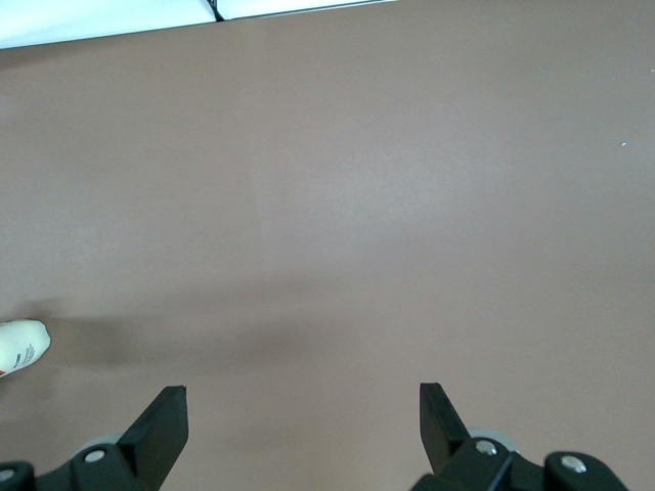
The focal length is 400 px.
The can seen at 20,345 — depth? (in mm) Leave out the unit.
555

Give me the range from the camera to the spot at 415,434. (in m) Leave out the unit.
0.638

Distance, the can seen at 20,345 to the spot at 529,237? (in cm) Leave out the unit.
76.9

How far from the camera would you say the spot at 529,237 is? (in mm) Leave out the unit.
618

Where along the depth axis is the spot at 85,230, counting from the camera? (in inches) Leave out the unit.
24.4

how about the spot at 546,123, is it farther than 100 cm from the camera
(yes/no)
No.

